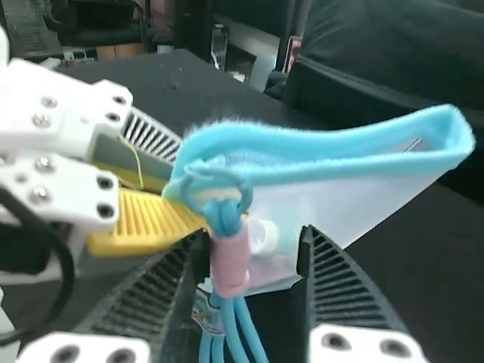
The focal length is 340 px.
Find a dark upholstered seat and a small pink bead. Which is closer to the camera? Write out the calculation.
Dark upholstered seat: pixel (377, 52), depth ~ 53.7 cm
Small pink bead: pixel (228, 262), depth ~ 13.1 cm
Compare the depths: 13.1 < 53.7
Closer: small pink bead
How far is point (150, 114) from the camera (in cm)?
49.7
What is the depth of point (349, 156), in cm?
15.1
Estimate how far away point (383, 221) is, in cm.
37.5
